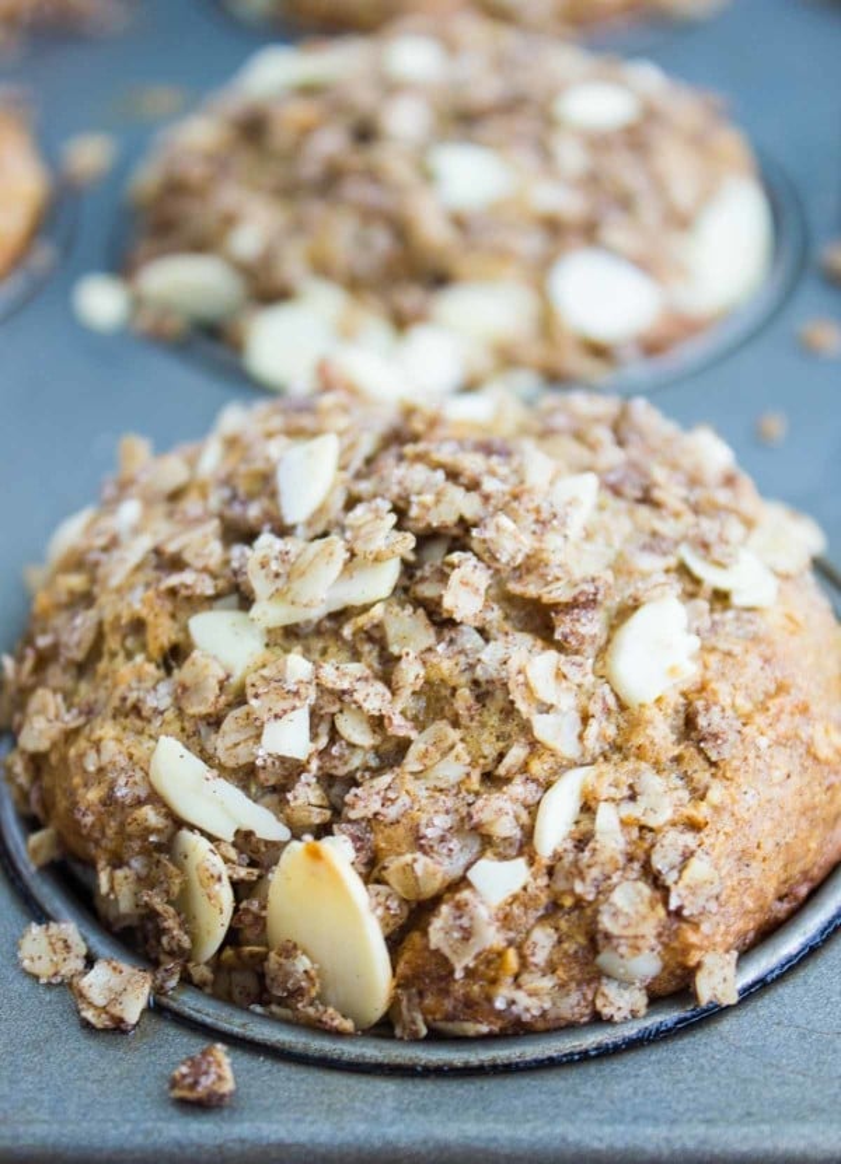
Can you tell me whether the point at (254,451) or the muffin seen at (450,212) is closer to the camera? The point at (254,451).
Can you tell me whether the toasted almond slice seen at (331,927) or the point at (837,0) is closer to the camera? The toasted almond slice seen at (331,927).
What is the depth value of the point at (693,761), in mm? 182 millimeters.
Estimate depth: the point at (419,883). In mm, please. 175 millimeters.
